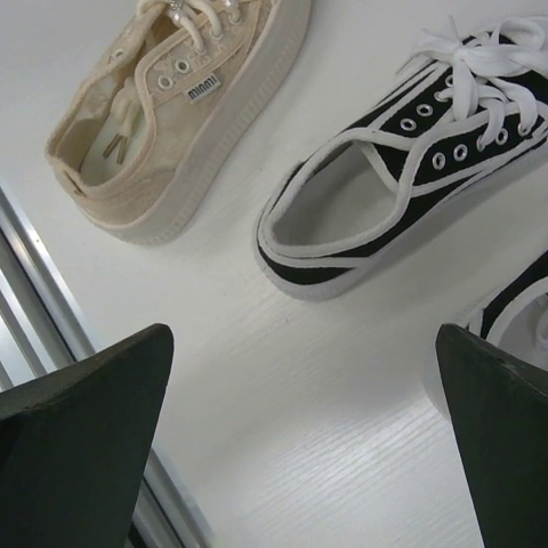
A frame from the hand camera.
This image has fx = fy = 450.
Input: In a left-right mirrored copy of the photo, which side of the beige shoe seen at column 145, row 137 is the black-and-white shoe seen at column 490, row 97 on, right or left?
Output: Left
Input: Would moving the black-and-white shoe seen at column 490, row 97 rightward in the camera view bring it horizontally closer to the beige shoe seen at column 145, row 137?
Output: No
